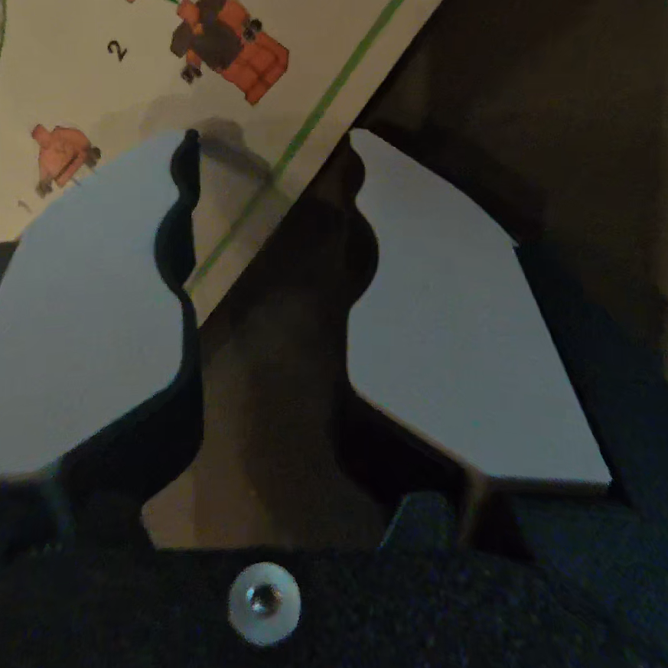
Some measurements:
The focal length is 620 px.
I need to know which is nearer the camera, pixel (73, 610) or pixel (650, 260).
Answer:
pixel (73, 610)
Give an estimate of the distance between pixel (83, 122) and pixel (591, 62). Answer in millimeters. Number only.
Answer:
121
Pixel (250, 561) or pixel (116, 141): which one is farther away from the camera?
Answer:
pixel (116, 141)
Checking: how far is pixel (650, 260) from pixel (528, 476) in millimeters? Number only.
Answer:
83
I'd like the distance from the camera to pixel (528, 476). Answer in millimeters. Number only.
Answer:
71
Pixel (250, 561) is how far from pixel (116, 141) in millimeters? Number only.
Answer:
117
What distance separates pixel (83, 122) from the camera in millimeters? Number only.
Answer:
143
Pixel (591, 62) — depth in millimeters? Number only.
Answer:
129
